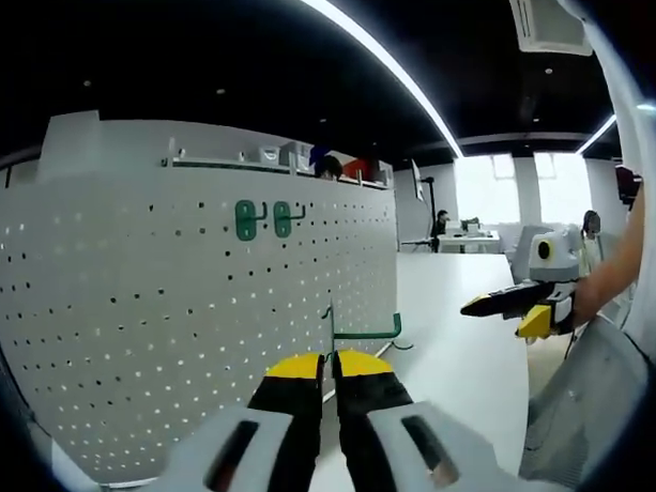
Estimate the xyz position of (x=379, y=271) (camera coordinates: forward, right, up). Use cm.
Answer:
(45.9, 10.6, -5.2)

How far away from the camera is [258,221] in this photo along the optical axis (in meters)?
0.249

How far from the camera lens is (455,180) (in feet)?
15.523

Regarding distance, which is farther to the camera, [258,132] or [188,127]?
[258,132]

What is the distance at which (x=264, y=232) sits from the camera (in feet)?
0.840

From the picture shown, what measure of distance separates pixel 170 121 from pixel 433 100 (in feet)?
12.392

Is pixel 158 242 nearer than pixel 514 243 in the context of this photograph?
Yes

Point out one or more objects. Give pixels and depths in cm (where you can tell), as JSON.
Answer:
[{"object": "pegboard", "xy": [140, 308], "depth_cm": 14.8}, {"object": "green hook", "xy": [359, 336]}]

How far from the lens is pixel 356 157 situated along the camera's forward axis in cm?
468.9

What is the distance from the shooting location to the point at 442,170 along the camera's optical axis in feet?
15.996

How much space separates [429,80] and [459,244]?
2.473 metres

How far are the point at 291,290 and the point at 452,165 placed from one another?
5.801m

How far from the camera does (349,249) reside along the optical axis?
0.380m

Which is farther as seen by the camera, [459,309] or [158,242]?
[459,309]

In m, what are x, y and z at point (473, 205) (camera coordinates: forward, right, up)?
(4.606, 3.521, 0.973)

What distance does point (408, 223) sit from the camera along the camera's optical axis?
522.9cm

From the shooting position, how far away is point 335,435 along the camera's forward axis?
250mm

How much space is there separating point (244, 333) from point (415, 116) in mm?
4164
